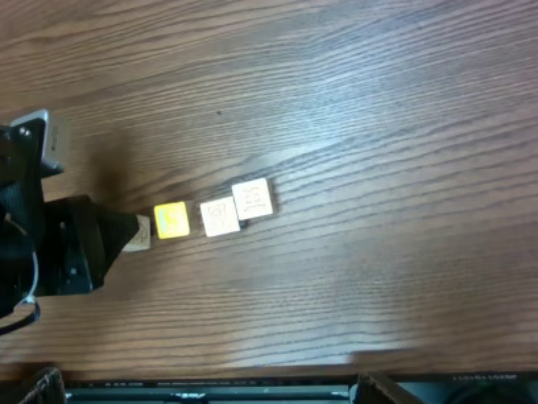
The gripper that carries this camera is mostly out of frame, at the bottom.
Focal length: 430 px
Query: Tell me the along-axis distance from the gripper's tips to the yellow block near (x=172, y=211). (in millimetres) A rough figure will do.
Result: 283mm.
Query: Which direction, left or right, aligns the end effector with the yellow block near (x=172, y=211)?
Result: Left.
